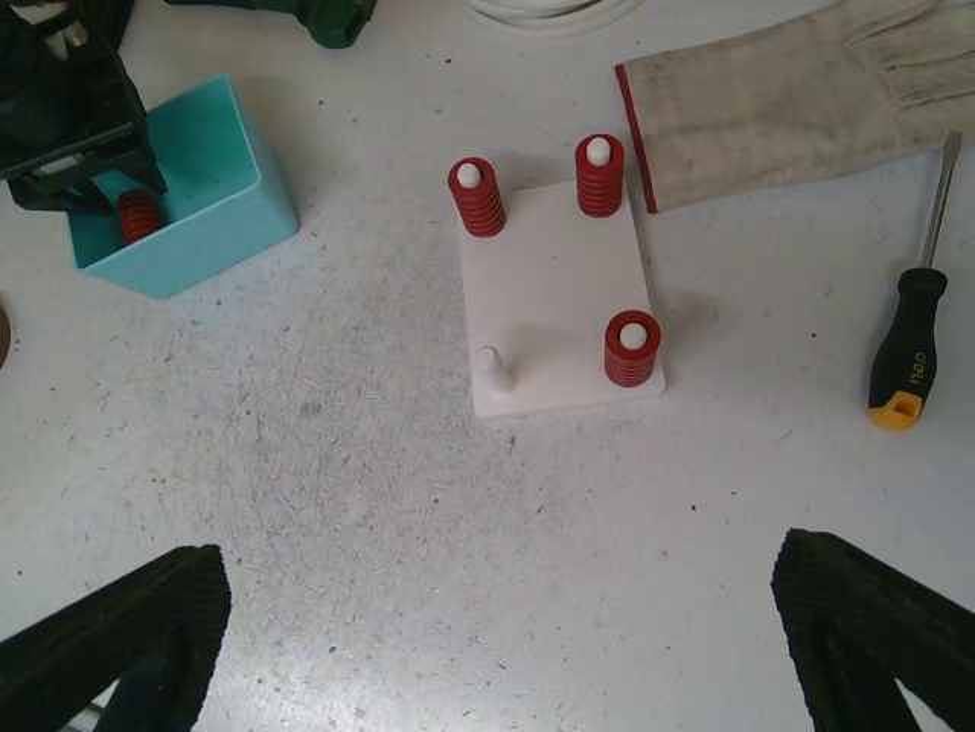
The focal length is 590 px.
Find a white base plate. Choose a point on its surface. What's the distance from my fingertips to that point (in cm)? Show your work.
Where the fingertips would meet: pixel (488, 567), depth ≈ 9.6 cm
White base plate: pixel (546, 282), depth ≈ 39.7 cm
Ahead = object depth - fingertip depth = 39.7 - 9.6 = 30.1 cm
Right of the fingertips ≈ 4.1 cm
Down from the fingertips ≈ -8.7 cm
Straight-line distance = √(ahead² + right² + down²) = √(30.1² + 4.1² + (-8.7)²) = 31.6 cm
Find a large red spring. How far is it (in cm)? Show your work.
Pixel: (473, 182)
Edge pixels: (455, 203), (498, 192)
Apparent size = √((498 - 455)² + (203 - 192)²) = 44 px
Real size ≈ 2.8 cm
Distance = focal length × real size / apparent size = 590 × 2.8 / 44 = 37.5 cm
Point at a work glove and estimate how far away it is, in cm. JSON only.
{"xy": [847, 87], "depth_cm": 38.9}
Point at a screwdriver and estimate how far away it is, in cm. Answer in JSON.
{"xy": [905, 365], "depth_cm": 33.1}
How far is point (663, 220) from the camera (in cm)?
40.9
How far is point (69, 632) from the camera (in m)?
0.065
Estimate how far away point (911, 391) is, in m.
0.326
